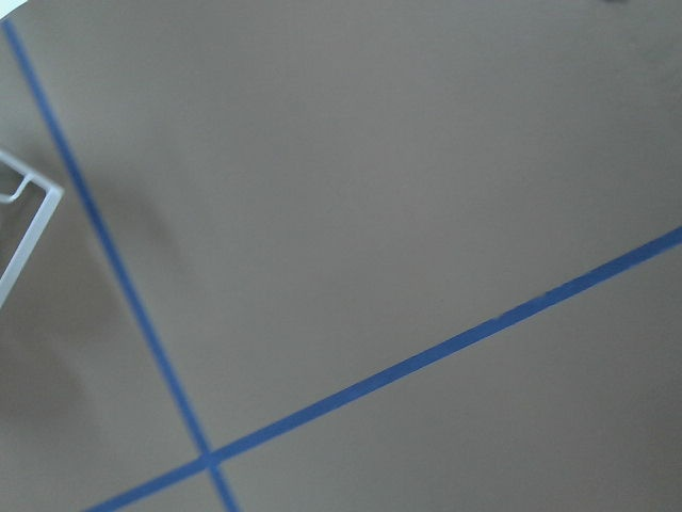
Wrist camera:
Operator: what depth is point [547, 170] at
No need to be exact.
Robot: 33 centimetres
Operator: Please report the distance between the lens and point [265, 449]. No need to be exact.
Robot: 36 centimetres
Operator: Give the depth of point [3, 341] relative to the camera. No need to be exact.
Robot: 39 centimetres
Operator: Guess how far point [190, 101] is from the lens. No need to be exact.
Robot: 38 centimetres
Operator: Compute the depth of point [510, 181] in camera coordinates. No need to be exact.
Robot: 34 centimetres
